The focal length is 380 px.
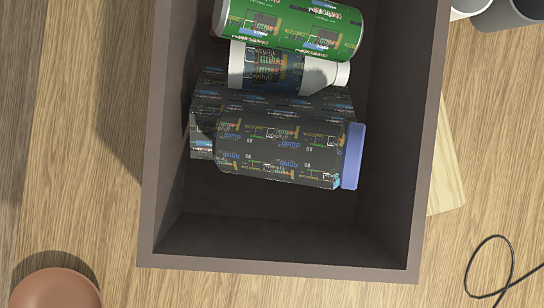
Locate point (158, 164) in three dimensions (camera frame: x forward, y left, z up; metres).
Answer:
(0.329, 0.099, -0.009)

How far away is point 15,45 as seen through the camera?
45.46 inches

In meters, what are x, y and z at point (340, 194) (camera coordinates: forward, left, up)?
(0.515, -0.094, -0.056)

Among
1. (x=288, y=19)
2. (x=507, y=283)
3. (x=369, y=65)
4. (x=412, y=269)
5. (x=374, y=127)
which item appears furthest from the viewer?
(x=507, y=283)

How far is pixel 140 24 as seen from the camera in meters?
0.485

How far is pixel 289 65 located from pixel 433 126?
15.1cm

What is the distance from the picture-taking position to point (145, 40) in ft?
1.596

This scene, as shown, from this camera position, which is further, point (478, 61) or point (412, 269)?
point (478, 61)

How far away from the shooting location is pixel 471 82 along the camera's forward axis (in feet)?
1.723

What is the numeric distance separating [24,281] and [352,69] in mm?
498

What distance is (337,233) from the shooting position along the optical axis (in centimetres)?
46.5

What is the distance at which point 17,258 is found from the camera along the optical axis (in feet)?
1.612

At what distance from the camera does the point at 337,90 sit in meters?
0.447

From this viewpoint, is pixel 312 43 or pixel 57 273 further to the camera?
pixel 57 273

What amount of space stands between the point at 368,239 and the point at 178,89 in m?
0.279

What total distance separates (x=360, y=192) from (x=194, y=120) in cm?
24.3

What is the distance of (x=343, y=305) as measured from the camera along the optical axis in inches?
20.92
